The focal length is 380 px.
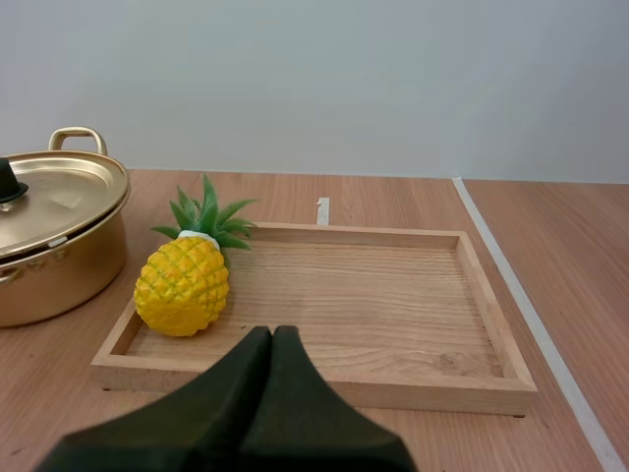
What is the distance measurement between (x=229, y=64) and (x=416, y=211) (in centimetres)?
25.6

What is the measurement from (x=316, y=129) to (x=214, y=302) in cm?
27.4

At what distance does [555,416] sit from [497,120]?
32.3cm

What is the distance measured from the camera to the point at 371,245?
34.5cm

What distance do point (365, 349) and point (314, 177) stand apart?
0.267 m

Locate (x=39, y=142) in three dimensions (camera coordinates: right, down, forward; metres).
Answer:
(-0.351, -0.122, 0.474)

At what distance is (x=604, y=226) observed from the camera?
1.278ft

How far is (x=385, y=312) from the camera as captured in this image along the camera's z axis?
28.2 centimetres

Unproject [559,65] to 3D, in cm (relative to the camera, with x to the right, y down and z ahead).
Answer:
(25.2, -18.2, 39.5)

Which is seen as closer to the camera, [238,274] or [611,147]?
[238,274]

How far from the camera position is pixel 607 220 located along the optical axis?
1.307ft

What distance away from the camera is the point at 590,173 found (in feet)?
1.512

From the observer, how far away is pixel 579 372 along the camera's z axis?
25.0 cm

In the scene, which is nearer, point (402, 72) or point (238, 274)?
point (238, 274)

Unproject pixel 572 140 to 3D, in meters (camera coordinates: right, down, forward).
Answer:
(0.295, -0.115, 0.439)

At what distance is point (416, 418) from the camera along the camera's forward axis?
0.224 meters

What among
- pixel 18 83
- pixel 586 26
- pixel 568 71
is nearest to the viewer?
pixel 586 26

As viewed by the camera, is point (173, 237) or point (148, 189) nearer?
point (173, 237)

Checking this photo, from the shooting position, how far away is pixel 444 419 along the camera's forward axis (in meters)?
0.223

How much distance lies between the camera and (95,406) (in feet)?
0.747

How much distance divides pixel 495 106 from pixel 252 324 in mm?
355

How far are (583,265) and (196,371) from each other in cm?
33.4

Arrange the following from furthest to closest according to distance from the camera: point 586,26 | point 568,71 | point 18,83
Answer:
1. point 18,83
2. point 568,71
3. point 586,26
